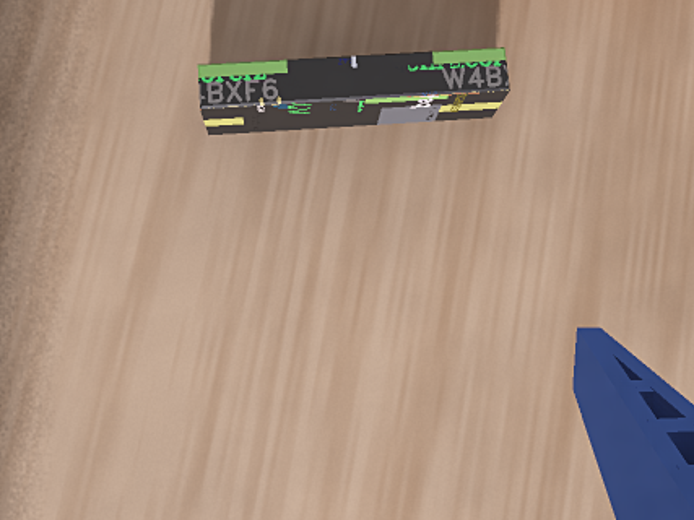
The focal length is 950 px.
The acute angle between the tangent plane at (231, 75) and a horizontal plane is 0°.
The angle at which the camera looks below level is 81°.
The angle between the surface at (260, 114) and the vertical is 0°.
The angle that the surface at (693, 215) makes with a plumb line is 90°.
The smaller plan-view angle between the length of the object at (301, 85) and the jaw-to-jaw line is 3°.
